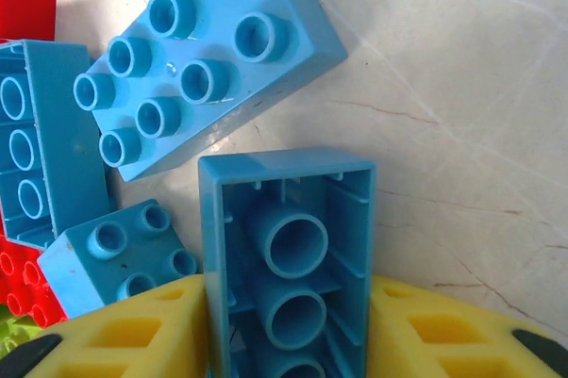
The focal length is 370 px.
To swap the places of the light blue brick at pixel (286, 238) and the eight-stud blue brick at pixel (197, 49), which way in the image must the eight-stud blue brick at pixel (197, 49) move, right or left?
right
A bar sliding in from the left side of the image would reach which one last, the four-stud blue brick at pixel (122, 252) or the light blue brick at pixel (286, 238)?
the light blue brick
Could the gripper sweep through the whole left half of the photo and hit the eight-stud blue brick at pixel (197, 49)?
yes
